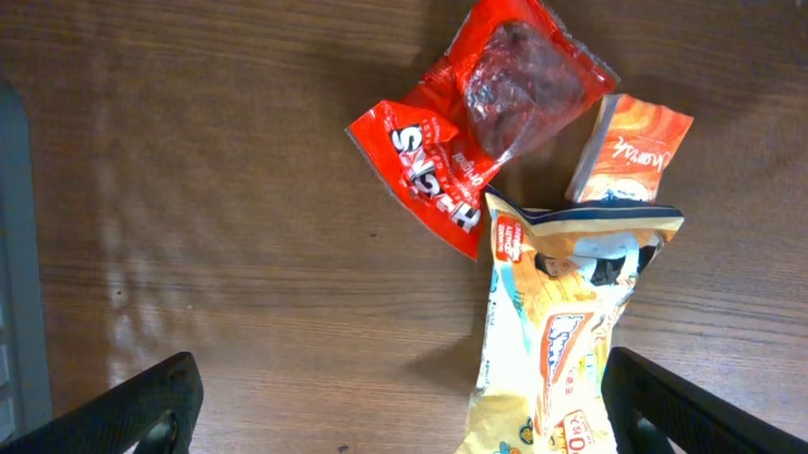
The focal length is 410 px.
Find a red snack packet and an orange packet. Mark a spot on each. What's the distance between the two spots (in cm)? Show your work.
Red snack packet: pixel (518, 80), depth ≈ 24.2 cm
Orange packet: pixel (640, 130), depth ≈ 25.6 cm
Difference across the image ≈ 8.5 cm
Depth difference = 25.6 - 24.2 = 1.4 cm
Total distance = √(difference across the image² + depth difference²) = √(8.5² + 1.4²) = 8.6 cm
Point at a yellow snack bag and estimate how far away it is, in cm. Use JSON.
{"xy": [573, 254], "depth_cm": 24.7}
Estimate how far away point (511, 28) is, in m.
0.234
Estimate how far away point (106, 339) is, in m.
0.305
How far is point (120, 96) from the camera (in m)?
0.273
